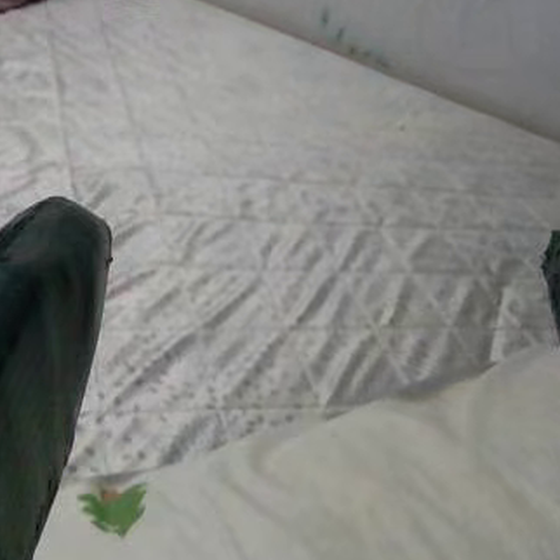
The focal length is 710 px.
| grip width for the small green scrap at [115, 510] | 3 centimetres |
